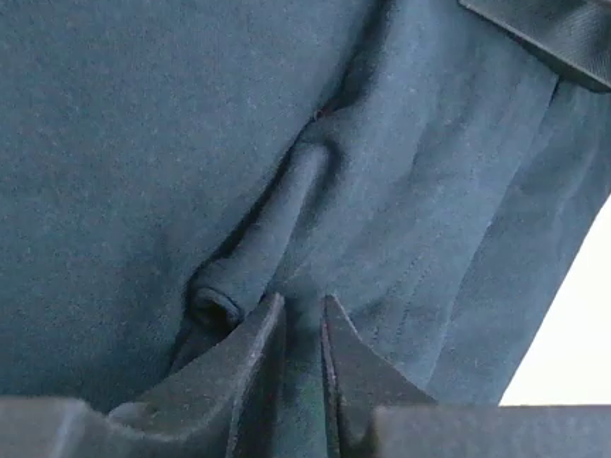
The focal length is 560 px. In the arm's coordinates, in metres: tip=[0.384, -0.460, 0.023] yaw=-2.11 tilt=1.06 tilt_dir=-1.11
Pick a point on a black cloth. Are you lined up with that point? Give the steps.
Black cloth: pixel (161, 109)
Going straight down, the gripper lands at: (299, 298)
Error right in the picture ≈ -0.039 m
Error up in the picture ≈ 0.047 m
Picture right, in the arm's axes = (cos(yaw), sin(yaw)) = (cos(-2.11), sin(-2.11)) = (-0.513, -0.858)
Picture up, in the arm's axes = (-sin(yaw), cos(yaw)) = (0.858, -0.513)
Move = error right × picture right + error up × picture up = -0.039 × (-0.513, -0.858) + 0.047 × (0.858, -0.513) = (0.060, 0.009) m
New position = tip + move = (0.384, -0.460) + (0.060, 0.009) = (0.444, -0.451) m
Length of the move = √(0.060² + 0.009²) = 0.061 m
Lined up (within 0.02 m)? 0.061 ≥ 0.02, so no
